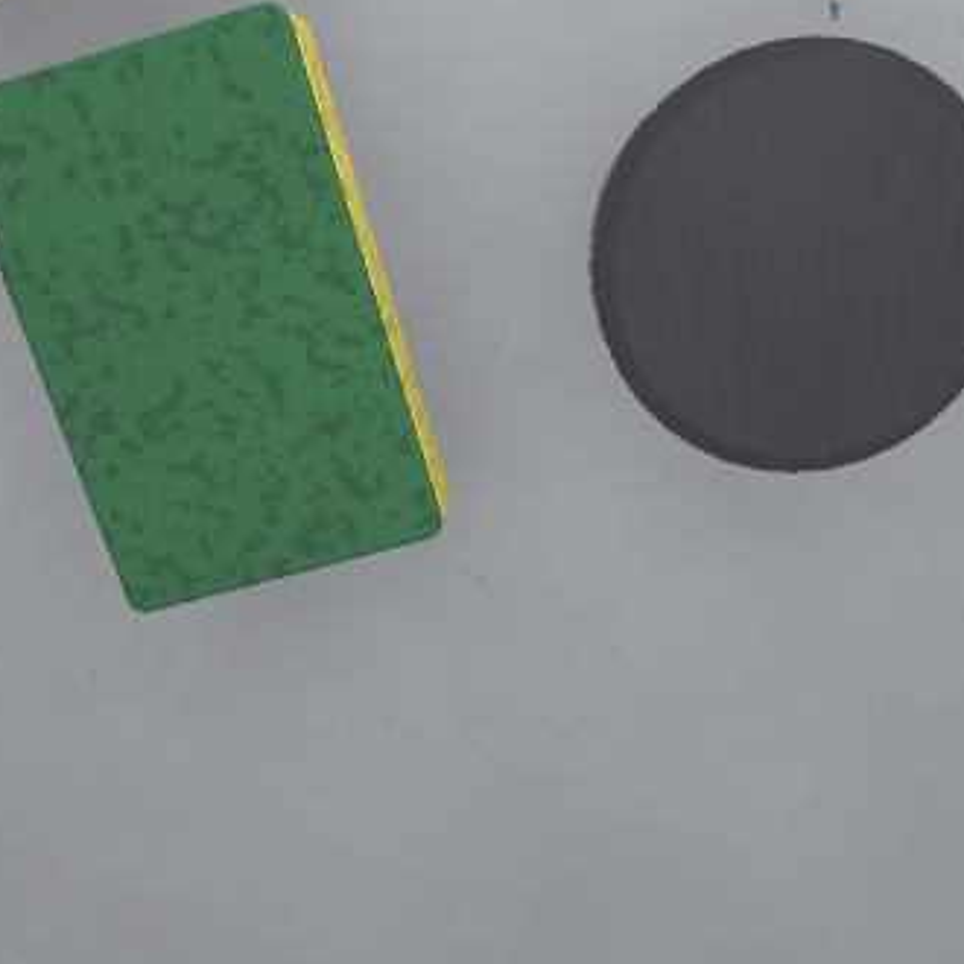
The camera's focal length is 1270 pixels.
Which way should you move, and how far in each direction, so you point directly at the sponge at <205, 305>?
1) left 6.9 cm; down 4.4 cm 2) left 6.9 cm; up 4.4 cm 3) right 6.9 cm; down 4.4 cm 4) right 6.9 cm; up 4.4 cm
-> 2
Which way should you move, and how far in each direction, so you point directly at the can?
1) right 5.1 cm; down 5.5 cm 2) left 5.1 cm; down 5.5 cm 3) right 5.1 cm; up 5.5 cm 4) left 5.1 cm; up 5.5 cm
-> 3
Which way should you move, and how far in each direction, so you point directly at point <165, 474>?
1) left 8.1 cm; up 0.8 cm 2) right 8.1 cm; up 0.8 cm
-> 1
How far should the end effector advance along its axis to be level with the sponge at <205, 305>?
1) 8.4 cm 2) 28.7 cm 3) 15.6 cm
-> 3
